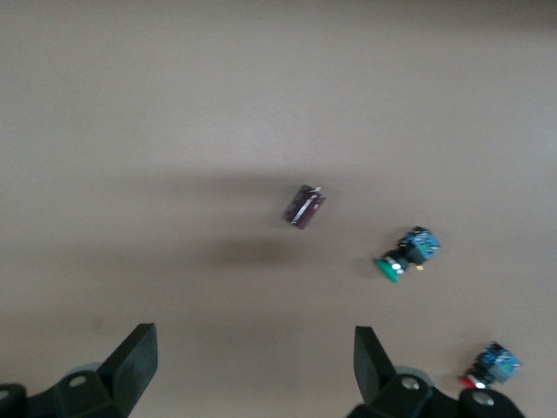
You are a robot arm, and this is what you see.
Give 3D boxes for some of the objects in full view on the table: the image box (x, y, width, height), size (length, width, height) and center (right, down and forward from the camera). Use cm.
- small dark red block: [283, 185, 42, 44]; [5.5, 3.1, 2.5]; [3.2, -0.5, 43.2] cm
- black motor with green cap: [376, 226, 64, 57]; [8.0, 4.1, 2.8]; [17.0, 5.9, 44.7] cm

